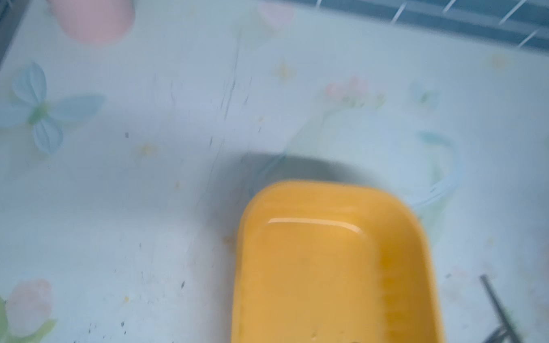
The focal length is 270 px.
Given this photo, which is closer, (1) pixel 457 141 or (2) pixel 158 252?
(2) pixel 158 252

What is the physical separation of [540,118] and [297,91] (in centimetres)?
33.3

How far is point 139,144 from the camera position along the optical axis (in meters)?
0.287

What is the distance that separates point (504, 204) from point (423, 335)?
8.23 inches

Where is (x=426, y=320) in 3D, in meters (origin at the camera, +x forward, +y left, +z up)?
(0.224, -0.122, -0.113)

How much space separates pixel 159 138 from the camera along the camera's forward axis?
0.294 m

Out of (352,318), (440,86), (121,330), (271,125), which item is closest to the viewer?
(121,330)

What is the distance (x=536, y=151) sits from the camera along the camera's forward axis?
0.383 meters

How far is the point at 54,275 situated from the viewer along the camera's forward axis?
8.92 inches

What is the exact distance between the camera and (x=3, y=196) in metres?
0.245

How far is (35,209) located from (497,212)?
50.0 cm

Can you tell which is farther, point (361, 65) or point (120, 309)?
point (361, 65)

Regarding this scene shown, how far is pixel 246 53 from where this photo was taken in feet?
1.174

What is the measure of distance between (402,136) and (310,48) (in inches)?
6.25

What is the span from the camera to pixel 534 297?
0.309 metres

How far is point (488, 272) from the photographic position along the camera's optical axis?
30.8cm

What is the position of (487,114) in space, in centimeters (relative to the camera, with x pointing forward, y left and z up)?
(39.1, -27.6, 6.8)

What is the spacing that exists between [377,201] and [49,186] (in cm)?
32.0

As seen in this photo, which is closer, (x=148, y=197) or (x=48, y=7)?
(x=148, y=197)

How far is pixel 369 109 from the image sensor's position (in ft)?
1.176

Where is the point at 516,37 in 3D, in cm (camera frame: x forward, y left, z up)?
(46.8, -36.4, 18.9)

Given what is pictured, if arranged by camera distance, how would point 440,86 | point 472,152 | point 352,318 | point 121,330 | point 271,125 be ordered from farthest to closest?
point 440,86
point 472,152
point 271,125
point 352,318
point 121,330

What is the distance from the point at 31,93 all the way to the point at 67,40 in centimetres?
7.7
